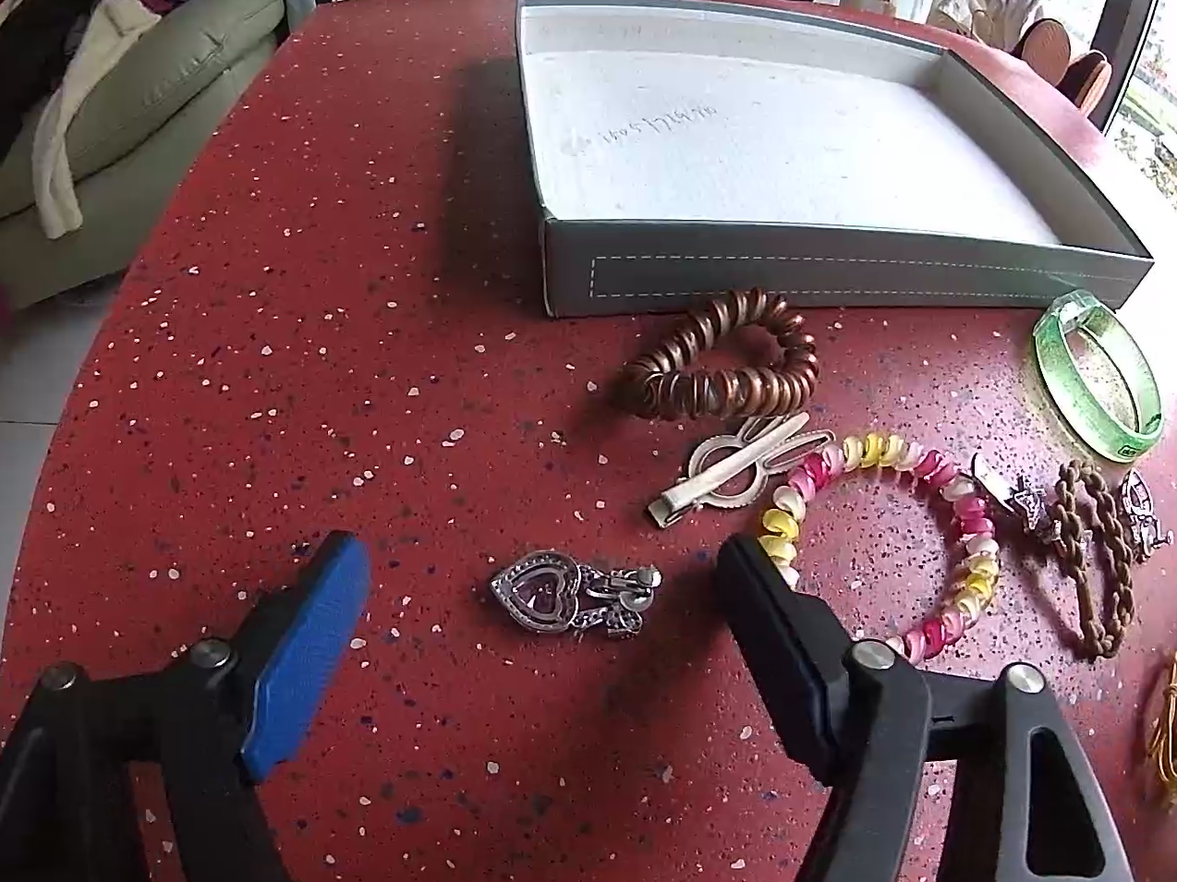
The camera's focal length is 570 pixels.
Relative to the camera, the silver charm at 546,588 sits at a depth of 12 cm.
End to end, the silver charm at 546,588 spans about 3 cm.
